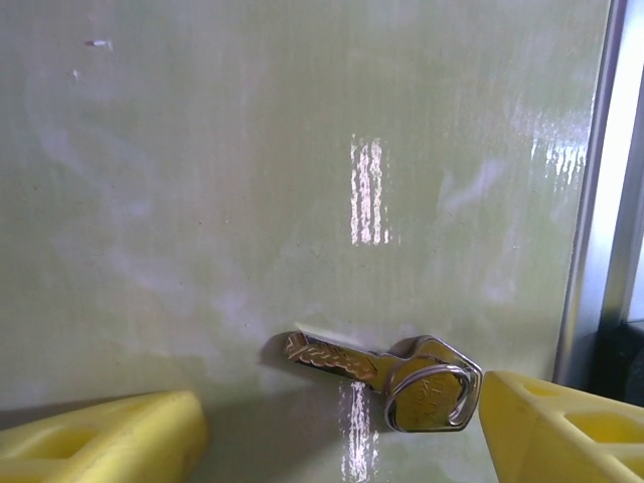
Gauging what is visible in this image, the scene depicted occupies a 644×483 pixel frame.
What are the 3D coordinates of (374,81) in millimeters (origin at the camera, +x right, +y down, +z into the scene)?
(11, -34, 82)

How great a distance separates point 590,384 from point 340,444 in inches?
3.05

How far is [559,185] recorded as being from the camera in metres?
0.10

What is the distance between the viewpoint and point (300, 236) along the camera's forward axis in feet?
0.28

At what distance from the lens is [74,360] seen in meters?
0.08

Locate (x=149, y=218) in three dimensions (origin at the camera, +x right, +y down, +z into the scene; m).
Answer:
(-0.035, -0.005, 0.077)

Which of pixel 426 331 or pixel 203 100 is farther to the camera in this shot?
pixel 426 331

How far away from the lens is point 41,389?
0.259ft

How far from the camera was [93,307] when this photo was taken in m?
0.08

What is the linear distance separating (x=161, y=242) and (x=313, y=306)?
0.04 meters

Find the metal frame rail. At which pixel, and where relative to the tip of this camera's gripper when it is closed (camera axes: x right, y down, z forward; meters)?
[604, 201], offset (0.072, -0.047, 0.010)

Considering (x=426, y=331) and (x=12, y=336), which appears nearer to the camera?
(x=12, y=336)

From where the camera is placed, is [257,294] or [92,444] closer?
[92,444]

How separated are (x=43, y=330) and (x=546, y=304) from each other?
119 millimetres

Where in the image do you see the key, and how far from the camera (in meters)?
(387, 375), 0.094 meters

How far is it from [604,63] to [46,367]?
14.3 centimetres

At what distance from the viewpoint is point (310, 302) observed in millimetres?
89

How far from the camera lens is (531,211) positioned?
0.10 m

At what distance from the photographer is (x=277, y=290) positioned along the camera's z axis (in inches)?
3.40
